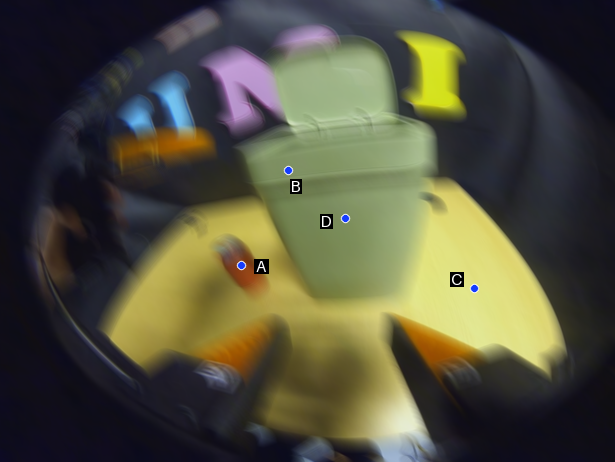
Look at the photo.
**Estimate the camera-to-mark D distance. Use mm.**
Roughly 208mm from the viewpoint.

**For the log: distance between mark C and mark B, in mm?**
357mm or so.

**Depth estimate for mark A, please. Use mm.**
368mm.

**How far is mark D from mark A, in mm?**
Looks like 244mm.

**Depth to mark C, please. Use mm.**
256mm.

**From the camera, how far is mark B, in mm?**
Depth: 181mm.

